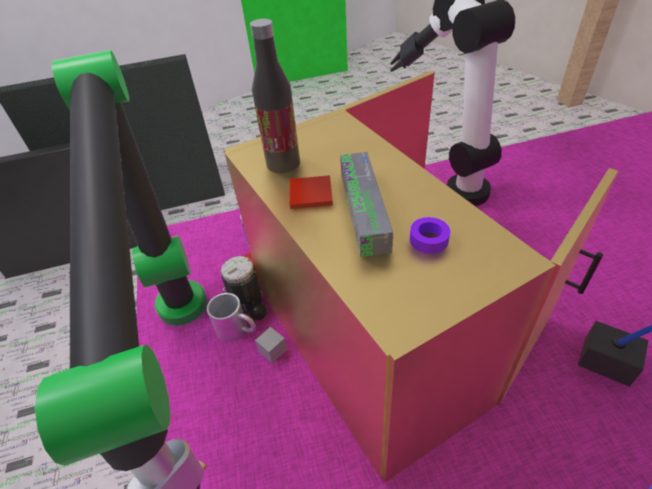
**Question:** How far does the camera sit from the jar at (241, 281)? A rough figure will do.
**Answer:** ~977 millimetres.

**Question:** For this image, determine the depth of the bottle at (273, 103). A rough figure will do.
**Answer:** ~672 millimetres.

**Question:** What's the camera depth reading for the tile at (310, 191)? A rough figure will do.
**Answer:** ~705 millimetres.

